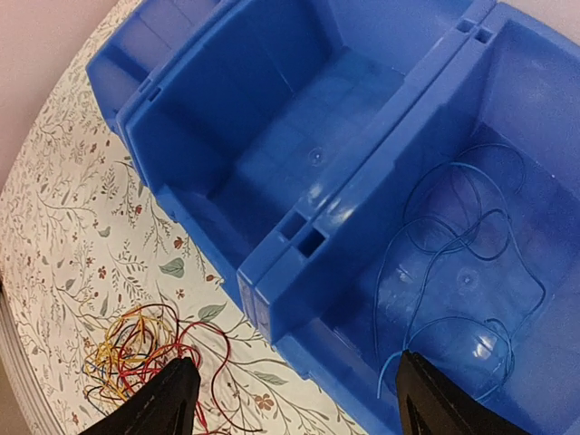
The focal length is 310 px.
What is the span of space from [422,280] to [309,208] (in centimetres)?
12.3

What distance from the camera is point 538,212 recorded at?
17.8 centimetres

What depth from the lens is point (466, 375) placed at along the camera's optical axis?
17.2cm

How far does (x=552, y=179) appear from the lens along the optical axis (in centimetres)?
17.8

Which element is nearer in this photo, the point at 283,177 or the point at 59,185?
the point at 283,177

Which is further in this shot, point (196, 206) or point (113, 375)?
point (113, 375)

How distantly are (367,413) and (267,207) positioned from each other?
6.88 inches

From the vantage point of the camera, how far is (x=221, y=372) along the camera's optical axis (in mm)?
239

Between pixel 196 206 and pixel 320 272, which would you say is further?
pixel 196 206

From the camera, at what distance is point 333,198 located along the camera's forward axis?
12.3 centimetres

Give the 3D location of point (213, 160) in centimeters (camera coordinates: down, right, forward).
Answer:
(-4.8, -6.8, 26.2)

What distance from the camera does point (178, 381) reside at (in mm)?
84

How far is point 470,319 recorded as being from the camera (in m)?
0.18

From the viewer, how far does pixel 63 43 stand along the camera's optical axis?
559mm

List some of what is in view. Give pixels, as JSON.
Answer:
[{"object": "separate thin blue wire", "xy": [453, 272]}]

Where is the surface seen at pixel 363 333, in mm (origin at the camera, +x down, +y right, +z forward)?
(84, 52, 206)

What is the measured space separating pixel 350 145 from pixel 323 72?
182 mm

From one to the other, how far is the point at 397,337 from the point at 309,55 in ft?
0.80
